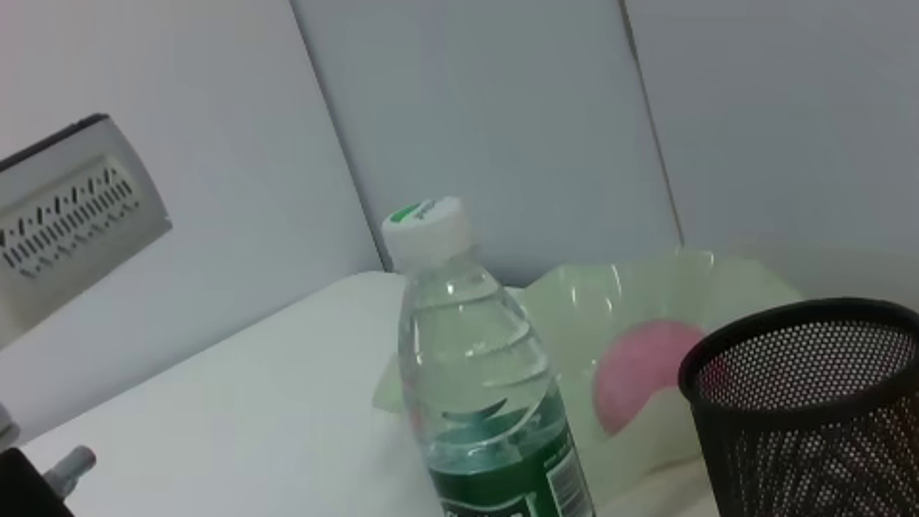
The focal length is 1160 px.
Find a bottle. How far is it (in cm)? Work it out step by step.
Position in the image: (496, 439)
Edge pixels: (417, 445), (559, 396)
Apparent size = √((559 − 417)² + (445 − 396)²) = 150 px
Actual size ≈ 5.8 cm
Distance from the camera = focal length × actual size / apparent size = 1160 × 5.8 / 150 = 44.9 cm
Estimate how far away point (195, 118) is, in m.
0.944
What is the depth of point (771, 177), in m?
0.643
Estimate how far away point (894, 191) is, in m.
0.583
